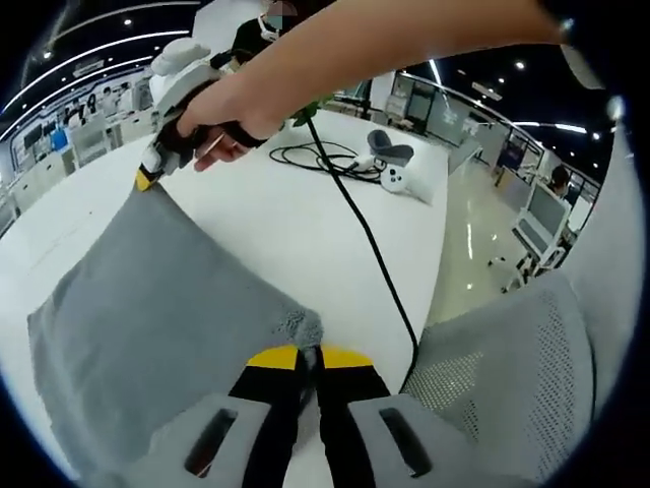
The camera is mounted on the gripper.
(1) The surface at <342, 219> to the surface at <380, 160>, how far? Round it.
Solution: 34 centimetres
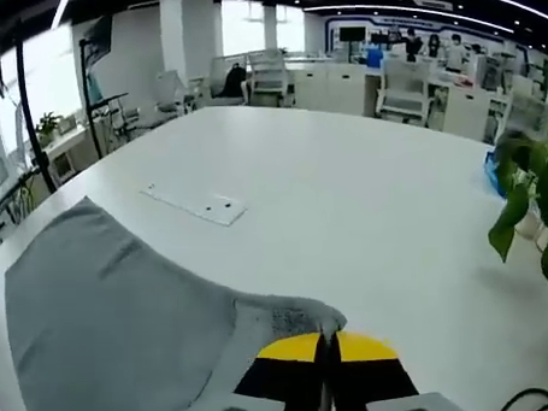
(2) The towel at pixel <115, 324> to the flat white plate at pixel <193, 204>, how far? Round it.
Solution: 26 centimetres
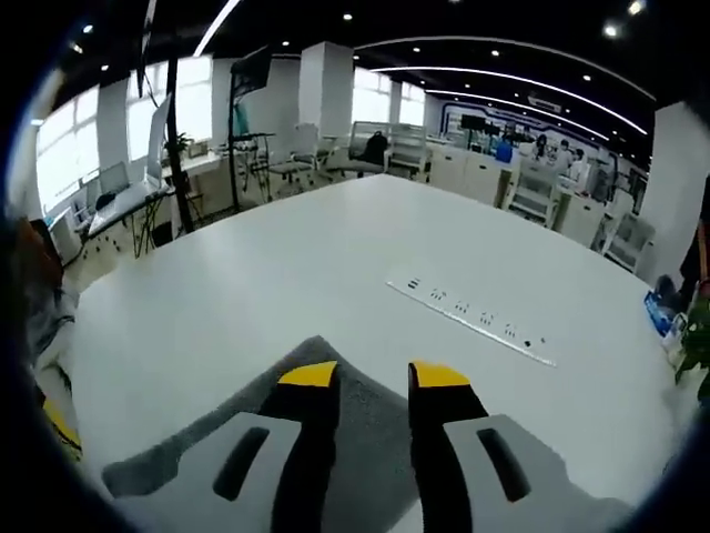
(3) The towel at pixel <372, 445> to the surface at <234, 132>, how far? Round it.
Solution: 186 centimetres
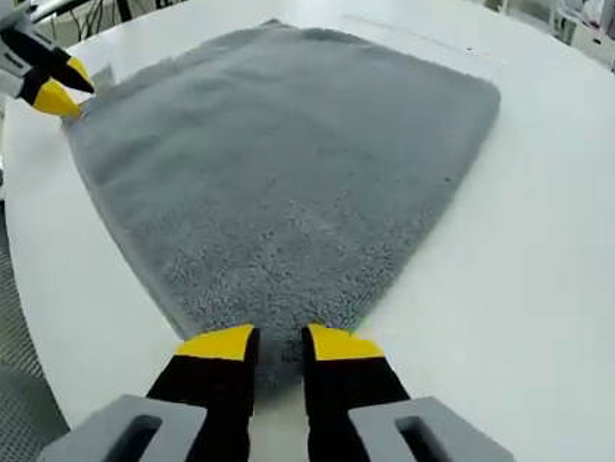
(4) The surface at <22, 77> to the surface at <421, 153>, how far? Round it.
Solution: 36 centimetres
